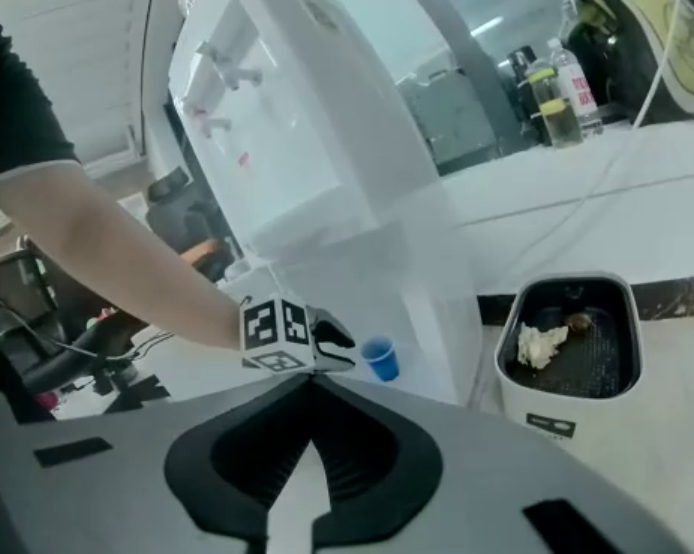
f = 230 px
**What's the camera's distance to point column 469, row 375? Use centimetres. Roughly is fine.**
41 centimeters.

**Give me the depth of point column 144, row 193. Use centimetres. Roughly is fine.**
235 centimeters.

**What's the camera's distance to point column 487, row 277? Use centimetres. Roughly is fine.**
50 centimeters.

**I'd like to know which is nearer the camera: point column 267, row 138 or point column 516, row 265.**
Point column 267, row 138.

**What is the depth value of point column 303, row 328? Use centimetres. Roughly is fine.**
28 centimeters.

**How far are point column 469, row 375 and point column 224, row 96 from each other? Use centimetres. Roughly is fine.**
64 centimeters.

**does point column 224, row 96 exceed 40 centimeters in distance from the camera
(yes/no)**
No.

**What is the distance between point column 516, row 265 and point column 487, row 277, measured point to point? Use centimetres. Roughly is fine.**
7 centimeters.

